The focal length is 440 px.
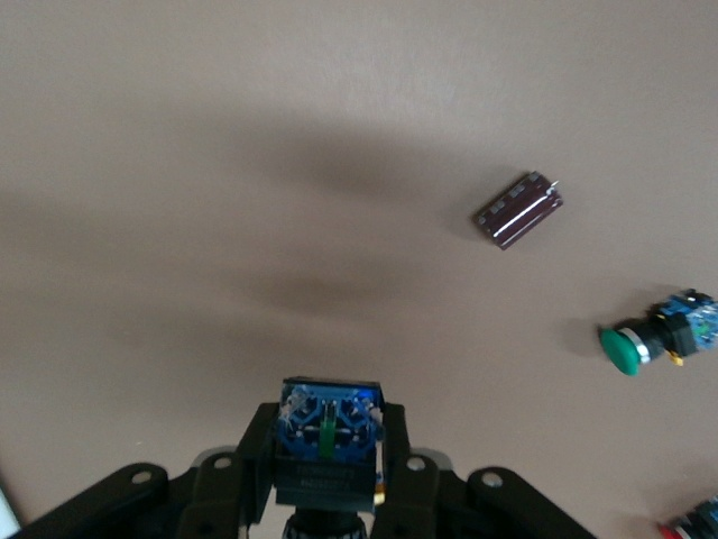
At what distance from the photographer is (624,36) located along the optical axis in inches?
10.79

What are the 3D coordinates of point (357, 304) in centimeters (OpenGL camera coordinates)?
(-0.4, -2.6, -34.1)

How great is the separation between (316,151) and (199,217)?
10.1cm

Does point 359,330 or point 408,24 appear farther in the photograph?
point 359,330

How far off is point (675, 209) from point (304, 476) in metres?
0.32

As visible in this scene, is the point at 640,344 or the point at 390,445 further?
the point at 640,344

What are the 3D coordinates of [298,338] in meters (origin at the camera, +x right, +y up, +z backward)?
(-0.051, -0.054, -0.352)

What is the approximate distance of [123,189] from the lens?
0.31m

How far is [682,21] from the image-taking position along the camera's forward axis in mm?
271

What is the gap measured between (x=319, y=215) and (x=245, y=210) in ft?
0.18

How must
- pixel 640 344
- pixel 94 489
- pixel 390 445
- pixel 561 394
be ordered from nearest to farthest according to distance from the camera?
pixel 94 489
pixel 390 445
pixel 640 344
pixel 561 394

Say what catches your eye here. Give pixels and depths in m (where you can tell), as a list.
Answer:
- green-capped button (656, 334): 0.322 m
- red-capped button (701, 522)

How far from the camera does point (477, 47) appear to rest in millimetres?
278

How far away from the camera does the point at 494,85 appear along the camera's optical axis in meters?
0.28

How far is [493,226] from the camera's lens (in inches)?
11.63

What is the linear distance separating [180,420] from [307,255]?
0.645ft

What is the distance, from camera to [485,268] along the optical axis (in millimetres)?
329

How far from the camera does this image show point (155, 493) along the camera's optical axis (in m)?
0.11
